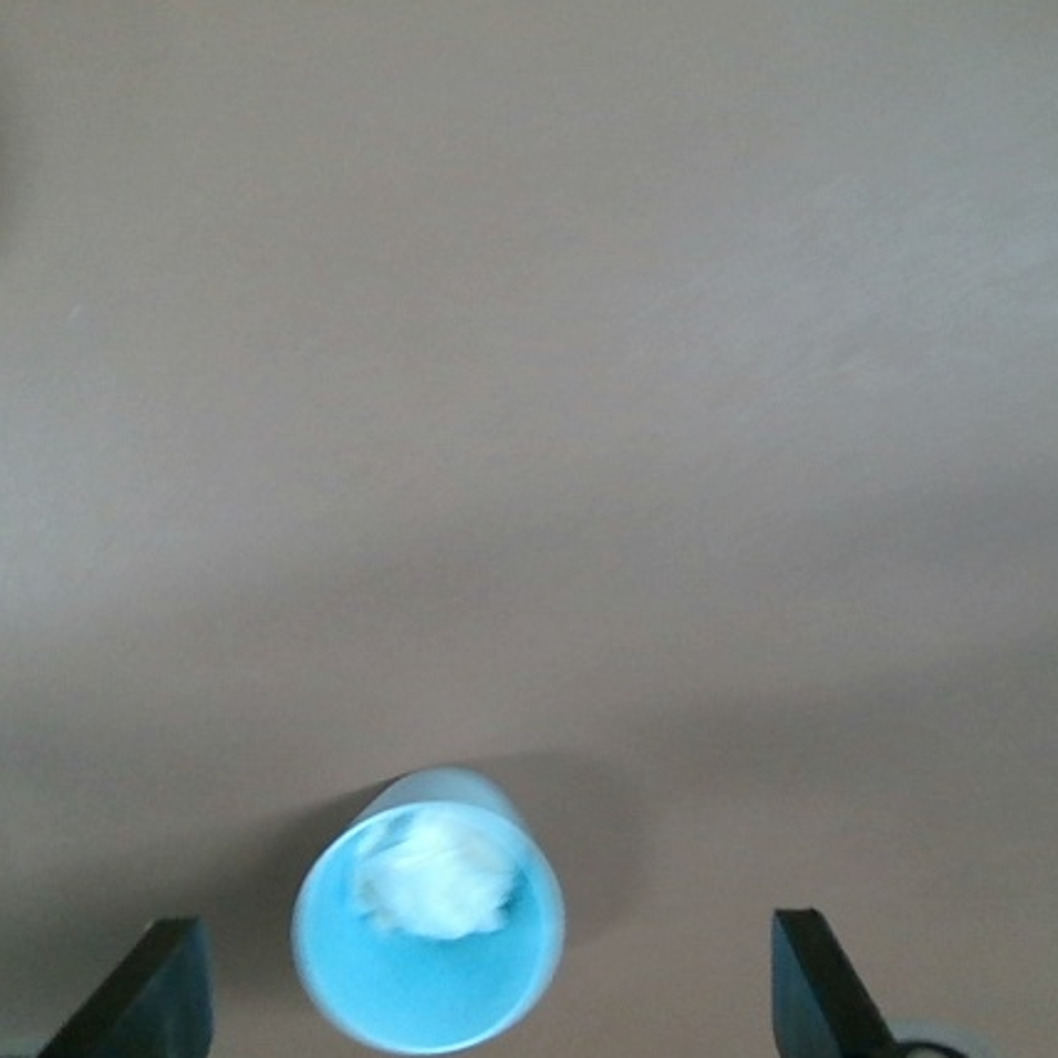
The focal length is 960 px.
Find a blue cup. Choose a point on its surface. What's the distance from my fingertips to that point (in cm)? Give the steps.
Where the fingertips would meet: at (495, 925), depth ≈ 16.4 cm
Blue cup: at (412, 994), depth ≈ 31.8 cm
Ahead = object depth − fingertip depth = 31.8 − 16.4 = 15.4 cm
Right of the fingertips ≈ -3.8 cm
Down from the fingertips ≈ 8.0 cm
Straight-line distance = √(ahead² + right² + down²) = √(15.4² + (-3.8)² + 8.0²) = 17.8 cm
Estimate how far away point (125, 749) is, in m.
0.36
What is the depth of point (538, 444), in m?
0.36
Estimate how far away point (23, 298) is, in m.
0.35
